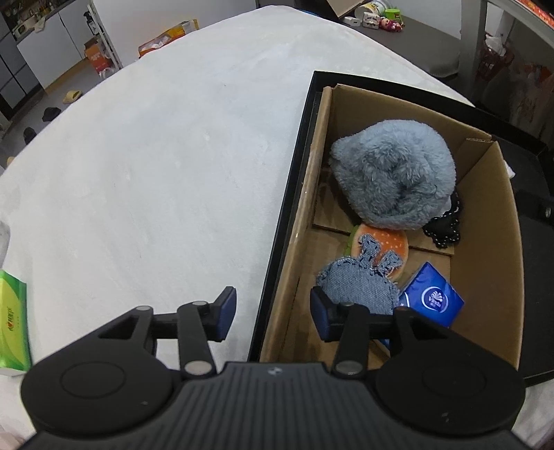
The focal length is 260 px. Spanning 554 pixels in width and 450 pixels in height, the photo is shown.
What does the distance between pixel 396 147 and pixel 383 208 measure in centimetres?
4.6

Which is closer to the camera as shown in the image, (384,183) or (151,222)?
(384,183)

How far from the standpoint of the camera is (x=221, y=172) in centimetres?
25.7

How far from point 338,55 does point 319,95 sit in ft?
0.441

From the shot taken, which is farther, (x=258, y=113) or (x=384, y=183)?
(x=258, y=113)

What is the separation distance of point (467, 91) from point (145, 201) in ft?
2.390

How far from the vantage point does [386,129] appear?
0.138m

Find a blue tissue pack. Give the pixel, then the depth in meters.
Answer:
[433,298], 0.155 meters

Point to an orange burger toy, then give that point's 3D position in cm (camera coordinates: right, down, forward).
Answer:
(381, 239), at (7.9, 0.6, 17.8)

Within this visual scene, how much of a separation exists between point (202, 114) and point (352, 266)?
26.6cm

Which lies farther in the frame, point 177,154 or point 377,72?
point 377,72

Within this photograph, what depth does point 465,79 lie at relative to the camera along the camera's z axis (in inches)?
15.54

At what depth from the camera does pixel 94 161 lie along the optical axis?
0.972ft

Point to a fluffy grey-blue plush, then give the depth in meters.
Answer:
(391, 180), 0.150 meters

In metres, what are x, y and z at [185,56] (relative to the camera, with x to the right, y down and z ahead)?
(-0.171, -0.340, 0.394)

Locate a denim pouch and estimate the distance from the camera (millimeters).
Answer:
(357, 287), 161 millimeters

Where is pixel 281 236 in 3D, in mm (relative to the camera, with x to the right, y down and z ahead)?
(6, 4, 206)

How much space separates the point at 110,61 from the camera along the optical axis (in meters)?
1.233

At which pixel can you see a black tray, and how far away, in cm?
(294, 166), 22.4 cm

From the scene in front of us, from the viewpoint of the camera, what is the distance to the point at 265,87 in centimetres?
31.6

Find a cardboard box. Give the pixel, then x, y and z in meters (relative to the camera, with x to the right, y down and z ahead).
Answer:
(492,242), at (0.161, 0.009, 0.139)

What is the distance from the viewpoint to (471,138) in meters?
0.152

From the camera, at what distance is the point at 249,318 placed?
0.195 m
